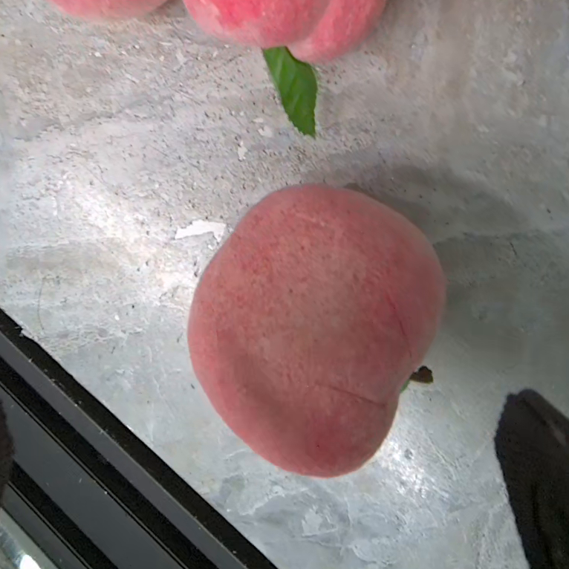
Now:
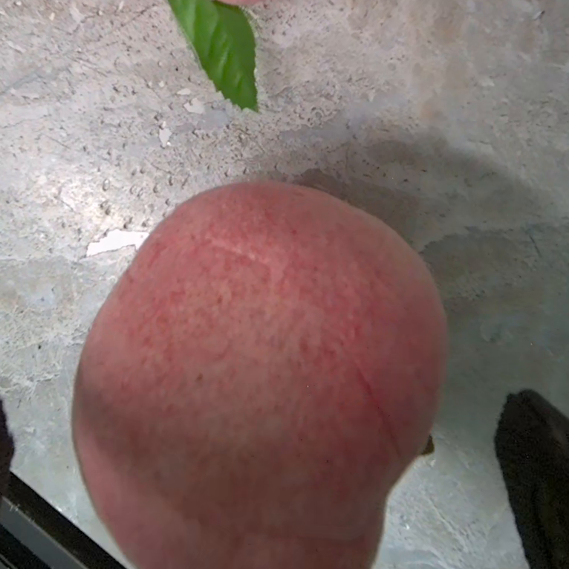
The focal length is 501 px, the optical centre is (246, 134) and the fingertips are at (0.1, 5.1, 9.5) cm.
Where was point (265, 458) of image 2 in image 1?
[329, 340]
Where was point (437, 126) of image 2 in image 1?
[445, 158]
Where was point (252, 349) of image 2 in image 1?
[323, 277]
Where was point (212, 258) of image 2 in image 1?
[297, 224]
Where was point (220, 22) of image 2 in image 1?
[297, 74]
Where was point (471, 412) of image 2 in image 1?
[463, 372]
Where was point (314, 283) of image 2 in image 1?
[362, 241]
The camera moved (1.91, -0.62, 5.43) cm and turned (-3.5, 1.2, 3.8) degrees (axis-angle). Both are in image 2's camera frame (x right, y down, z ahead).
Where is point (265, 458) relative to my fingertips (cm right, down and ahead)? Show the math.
Same point in image 1: (329, 340)
Lens distortion: small
With the camera's turn undone = (329, 340) rotated by (3.5, -1.2, -3.8) degrees = (329, 299)
Disparity in y = 299 - 458 = -159 px
Pixels from centre = 299 - 134 = 165 px
Depth = (focal length × move down - pixels from centre × move ahead) / disparity = (501 × (-0.62) - 165 × 5.43) / (-159) = (-310.62 - 895.95) / (-159) = -1206.57 / (-159) = 7.6 cm
Right of the camera ≈ 0.3 cm
Down from the camera ≈ 4.6 cm
Offset = (right, down, depth) - fingertips = (0.3, 4.6, 7.6) - (0.1, 5.1, 9.5) = (0.2, -0.5, -1.9) cm
Would closing now pinch that exact spot? maybe
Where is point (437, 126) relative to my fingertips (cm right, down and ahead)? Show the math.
Same point in image 1: (445, 158)
Lens distortion: small, but non-square pixels can throw off triangulation
Estimated depth ≈ 13.9 cm
Right of the camera = (x - centre x) × depth / focal length = (437 - 246) × 13.9 / 501 = 5.3 cm
Down from the camera = (y - centre y) × depth / focal length = (126 - 134) × 13.9 / 501 = -0.2 cm
Offset = (right, down, depth) - fingertips = (5.3, -0.2, 13.9) - (0.1, 5.1, 9.5) = (5.2, -5.3, 4.4) cm
Would closing now pinch that exact spot? no
